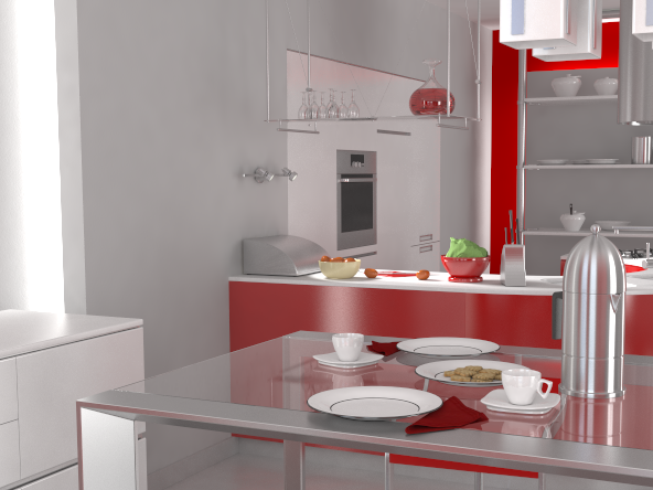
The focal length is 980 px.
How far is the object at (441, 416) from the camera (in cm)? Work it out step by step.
Edges: (405, 430), (487, 417)
True size: about 12.7 cm
Size in the image = sqrt((487 - 405)^2 + (430 - 417)^2) = 83 px
Depth = focal length * true size / size in the image = 980 * 12.7 / 83 = 150.0 cm
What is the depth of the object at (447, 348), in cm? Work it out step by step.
Edges: (397, 344), (498, 349)
True size: about 21.2 cm
Size in the image = sqrt((498 - 397)^2 + (349 - 344)^2) = 101 px
Depth = focal length * true size / size in the image = 980 * 21.2 / 101 = 205.7 cm
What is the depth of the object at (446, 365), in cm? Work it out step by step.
Edges: (416, 367), (515, 367)
True size: about 18.0 cm
Size in the image = 515 - 416 = 99 px
Depth = focal length * true size / size in the image = 980 * 18.0 / 99 = 178.2 cm
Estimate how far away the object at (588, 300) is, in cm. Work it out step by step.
Edges: (595, 224), (592, 398)
True size: about 29.6 cm
Size in the image = sqrt((595 - 592)^2 + (398 - 224)^2) = 174 px
Depth = focal length * true size / size in the image = 980 * 29.6 / 174 = 166.7 cm
